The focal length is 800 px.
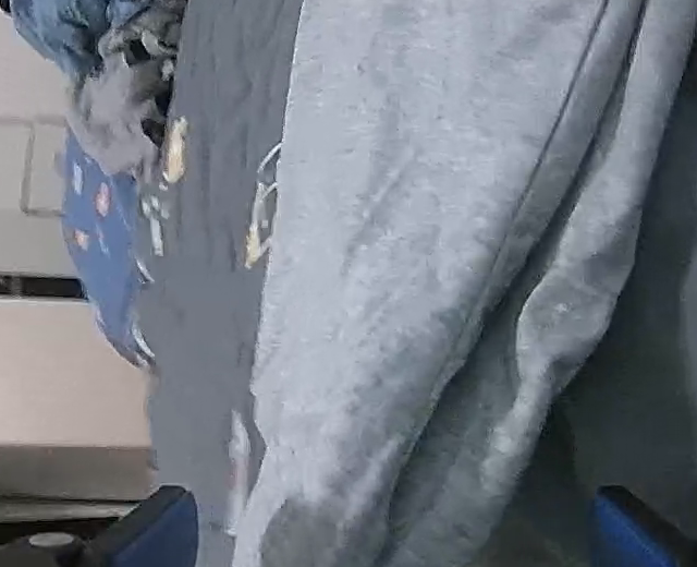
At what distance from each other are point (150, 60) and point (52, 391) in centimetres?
127.2

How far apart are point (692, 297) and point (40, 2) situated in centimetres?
86.7

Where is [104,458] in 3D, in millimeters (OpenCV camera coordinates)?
(-629, 442, 1973)

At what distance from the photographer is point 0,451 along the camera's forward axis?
1.85m

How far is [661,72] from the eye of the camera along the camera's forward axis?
0.14m

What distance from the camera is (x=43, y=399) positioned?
1.88 meters

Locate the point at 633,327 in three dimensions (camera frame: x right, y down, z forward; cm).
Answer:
(6.1, 0.9, 16.7)

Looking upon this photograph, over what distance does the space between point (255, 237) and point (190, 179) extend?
22.8 cm

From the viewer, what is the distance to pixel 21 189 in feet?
7.29

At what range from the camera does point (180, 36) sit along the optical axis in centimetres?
83.4

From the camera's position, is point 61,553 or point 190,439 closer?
point 61,553

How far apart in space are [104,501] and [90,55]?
1563mm

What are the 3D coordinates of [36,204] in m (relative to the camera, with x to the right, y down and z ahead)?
(-0.903, -0.231, 2.211)

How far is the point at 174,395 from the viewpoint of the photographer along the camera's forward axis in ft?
2.34

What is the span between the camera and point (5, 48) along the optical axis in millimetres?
2137

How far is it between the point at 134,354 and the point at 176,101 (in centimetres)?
71.4

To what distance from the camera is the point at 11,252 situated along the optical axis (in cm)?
202.6

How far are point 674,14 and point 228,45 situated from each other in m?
0.47

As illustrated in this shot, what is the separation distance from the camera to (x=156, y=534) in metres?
0.11
